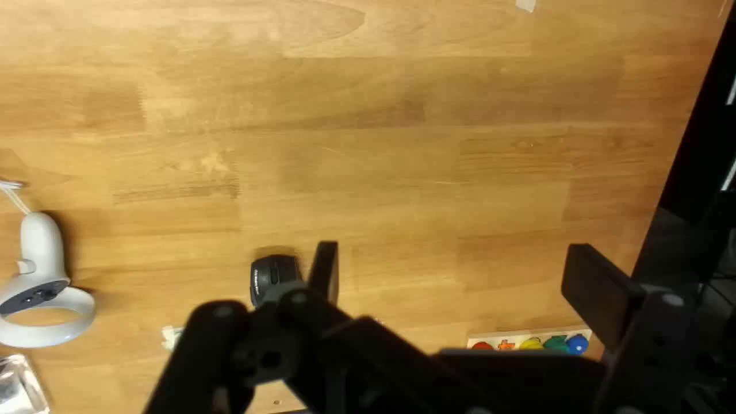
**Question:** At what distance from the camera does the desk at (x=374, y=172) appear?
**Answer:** 500mm

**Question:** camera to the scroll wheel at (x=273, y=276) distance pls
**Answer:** 511mm

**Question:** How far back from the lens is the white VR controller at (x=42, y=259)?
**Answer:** 446mm

